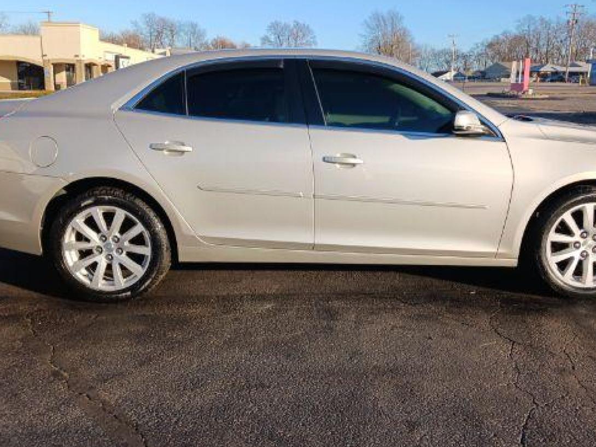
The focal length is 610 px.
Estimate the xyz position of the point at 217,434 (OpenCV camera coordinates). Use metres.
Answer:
(-0.35, 0.91, 2.65)

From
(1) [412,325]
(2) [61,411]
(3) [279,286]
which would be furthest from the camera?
(3) [279,286]

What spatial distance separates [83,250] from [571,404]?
307cm

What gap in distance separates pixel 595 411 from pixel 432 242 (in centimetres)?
154

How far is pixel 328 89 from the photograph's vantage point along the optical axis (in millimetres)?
4096

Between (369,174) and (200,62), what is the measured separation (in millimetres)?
1394

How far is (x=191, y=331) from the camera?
146 inches

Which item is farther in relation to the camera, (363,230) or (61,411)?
(363,230)

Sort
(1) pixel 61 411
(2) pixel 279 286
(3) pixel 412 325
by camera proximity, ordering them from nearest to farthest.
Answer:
(1) pixel 61 411, (3) pixel 412 325, (2) pixel 279 286

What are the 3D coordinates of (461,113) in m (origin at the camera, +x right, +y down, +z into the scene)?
(1.05, -0.70, 3.86)

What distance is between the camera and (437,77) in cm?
442

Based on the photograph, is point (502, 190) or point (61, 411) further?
point (502, 190)

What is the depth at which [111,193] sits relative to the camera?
4.04m

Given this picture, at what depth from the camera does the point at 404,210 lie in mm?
3940

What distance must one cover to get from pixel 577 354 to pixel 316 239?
172 centimetres

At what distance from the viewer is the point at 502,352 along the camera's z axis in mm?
3360

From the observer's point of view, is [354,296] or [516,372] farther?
[354,296]

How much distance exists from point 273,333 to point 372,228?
3.14 ft

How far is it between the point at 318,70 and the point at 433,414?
2410mm

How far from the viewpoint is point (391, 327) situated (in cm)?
370

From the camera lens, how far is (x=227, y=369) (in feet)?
10.6

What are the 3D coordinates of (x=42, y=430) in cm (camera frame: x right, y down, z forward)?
(-111, 90, 271)

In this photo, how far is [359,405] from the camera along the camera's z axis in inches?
112
